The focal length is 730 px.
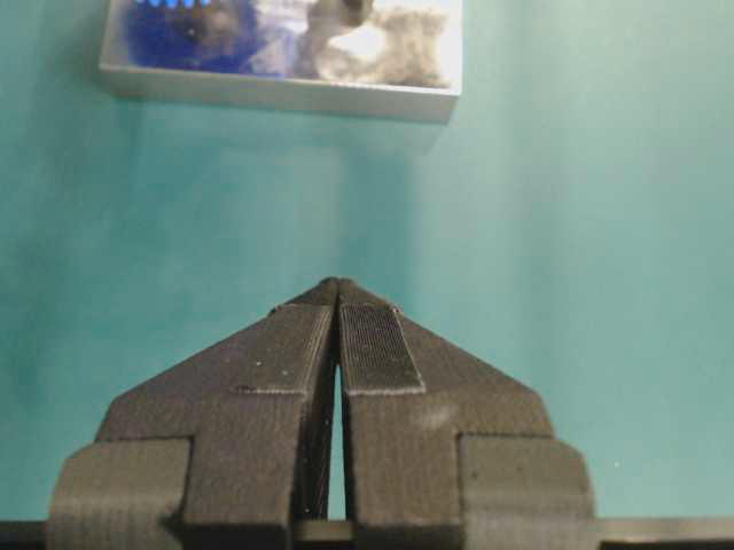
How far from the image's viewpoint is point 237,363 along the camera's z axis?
98 millimetres

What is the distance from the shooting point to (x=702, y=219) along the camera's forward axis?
310 mm

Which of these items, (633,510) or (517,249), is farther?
(517,249)

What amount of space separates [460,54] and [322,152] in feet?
0.231

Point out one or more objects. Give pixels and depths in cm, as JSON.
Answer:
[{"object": "plate", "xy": [287, 86], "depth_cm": 29.8}]

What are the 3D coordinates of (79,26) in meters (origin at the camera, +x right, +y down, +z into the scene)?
(-0.122, -0.108, 0.323)

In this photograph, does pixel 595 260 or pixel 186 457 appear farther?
pixel 595 260

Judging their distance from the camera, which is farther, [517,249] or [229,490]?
[517,249]

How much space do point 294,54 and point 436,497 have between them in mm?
253

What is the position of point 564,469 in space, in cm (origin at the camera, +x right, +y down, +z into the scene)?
(2.2, 2.1, 7.6)

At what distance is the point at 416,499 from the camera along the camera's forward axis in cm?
7.4

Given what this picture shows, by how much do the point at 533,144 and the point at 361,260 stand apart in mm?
92

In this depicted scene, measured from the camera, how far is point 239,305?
290mm

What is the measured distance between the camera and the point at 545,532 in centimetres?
7.2

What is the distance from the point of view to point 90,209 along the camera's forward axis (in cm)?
29.9

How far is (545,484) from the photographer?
0.075m

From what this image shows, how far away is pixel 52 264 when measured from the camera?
29.1 centimetres

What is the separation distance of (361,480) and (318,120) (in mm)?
255
